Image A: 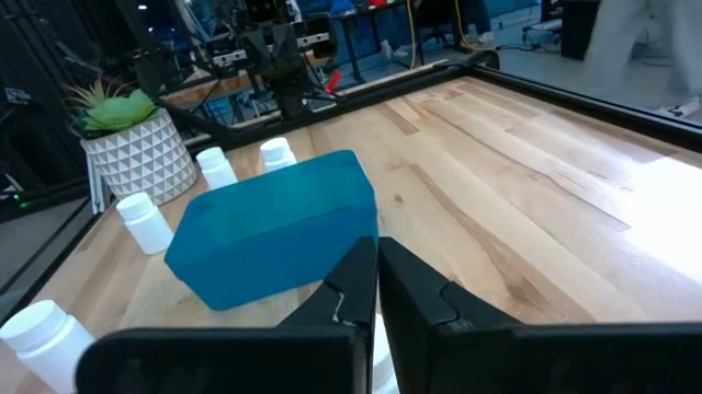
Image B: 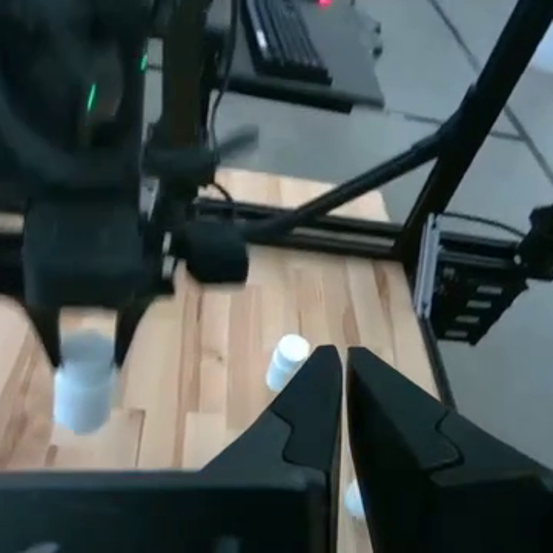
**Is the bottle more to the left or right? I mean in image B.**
left

